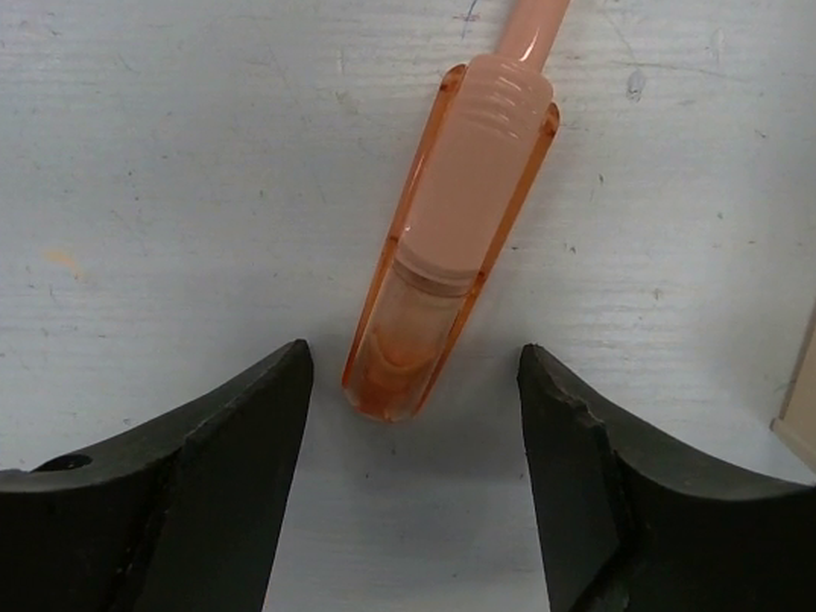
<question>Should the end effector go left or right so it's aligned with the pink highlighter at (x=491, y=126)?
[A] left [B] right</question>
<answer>[B]</answer>
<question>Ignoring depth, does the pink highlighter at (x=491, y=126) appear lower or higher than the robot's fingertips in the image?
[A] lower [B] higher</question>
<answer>[B]</answer>
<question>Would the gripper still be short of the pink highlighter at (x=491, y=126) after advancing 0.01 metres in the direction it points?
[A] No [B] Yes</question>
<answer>[B]</answer>
